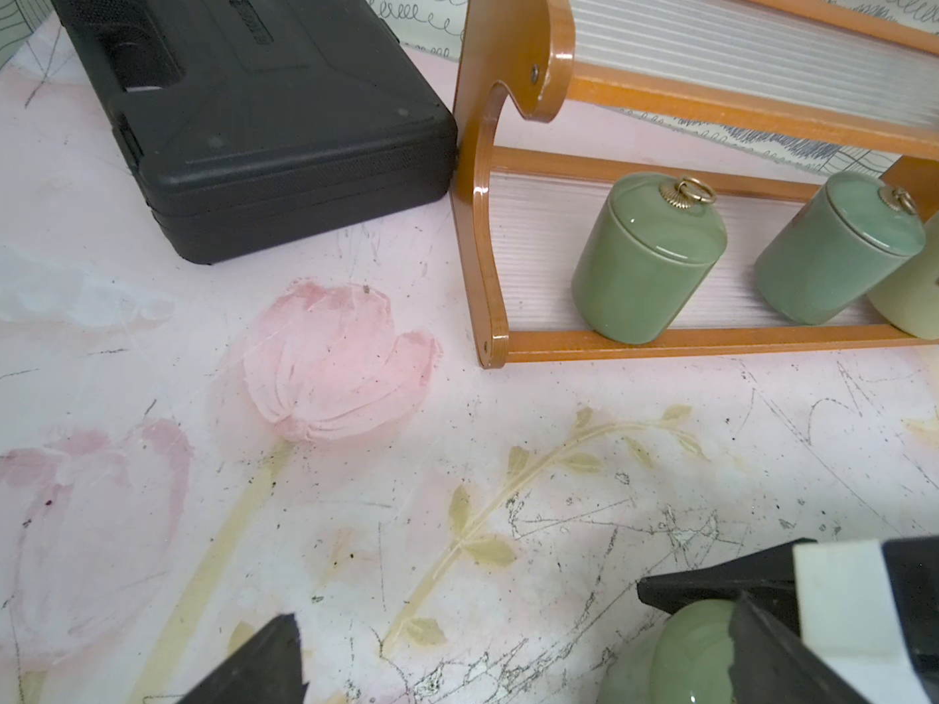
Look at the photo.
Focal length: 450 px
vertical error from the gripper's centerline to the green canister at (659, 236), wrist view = 1.8in up
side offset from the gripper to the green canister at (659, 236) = 3.0in right
